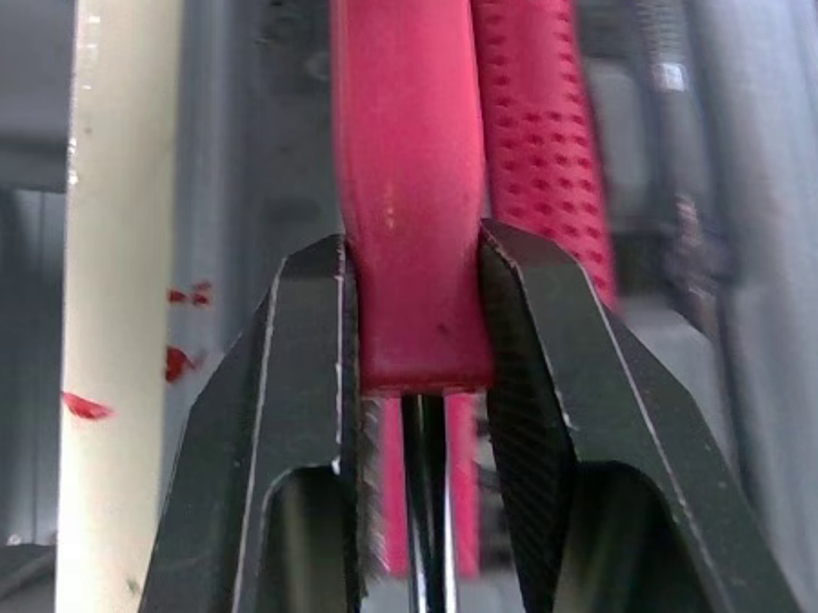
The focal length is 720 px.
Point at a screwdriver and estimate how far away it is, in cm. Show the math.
Location: (406, 110)
Opposite edges: (347, 239), (476, 230)
Apparent size = √((476 − 347)² + (239 − 230)²) = 129 px
True size ≈ 1.6 cm
Depth = focal length × true size / apparent size = 720 × 1.6 / 129 = 8.9 cm
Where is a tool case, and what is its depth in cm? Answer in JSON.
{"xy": [806, 401], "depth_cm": 12.7}
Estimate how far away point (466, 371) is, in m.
0.080
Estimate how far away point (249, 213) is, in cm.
14.4
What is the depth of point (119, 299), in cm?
15.1
